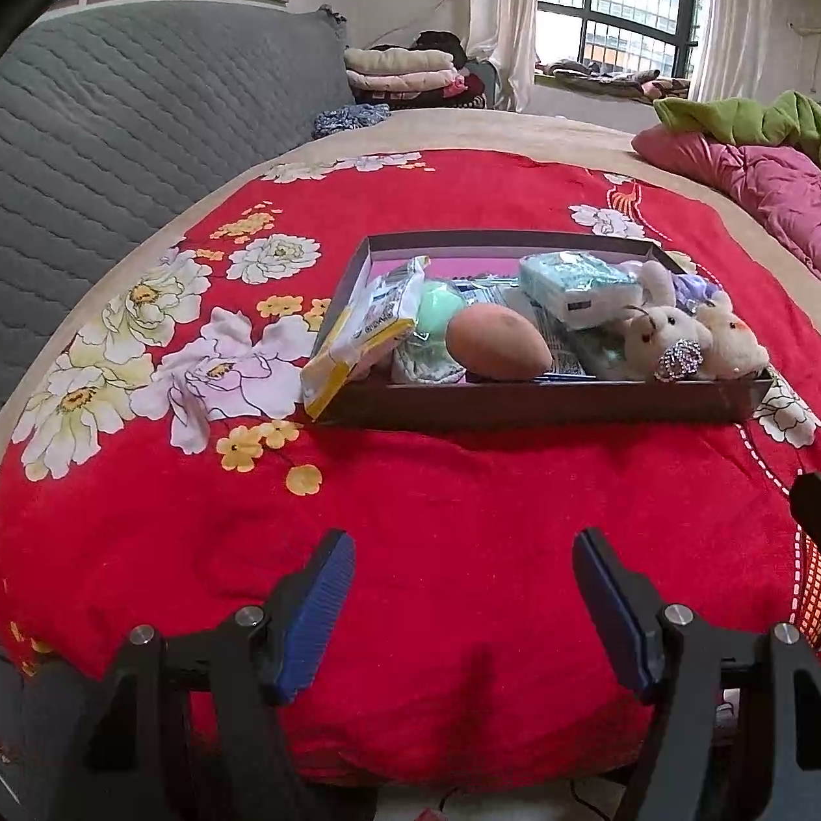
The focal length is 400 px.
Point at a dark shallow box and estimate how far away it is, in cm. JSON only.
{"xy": [372, 402], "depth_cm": 20.6}
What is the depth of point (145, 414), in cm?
21.1
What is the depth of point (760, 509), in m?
0.198
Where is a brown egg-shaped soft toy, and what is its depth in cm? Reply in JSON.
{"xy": [491, 340], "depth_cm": 19.1}
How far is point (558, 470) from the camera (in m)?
0.214
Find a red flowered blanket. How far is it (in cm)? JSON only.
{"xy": [166, 479], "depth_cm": 18.8}
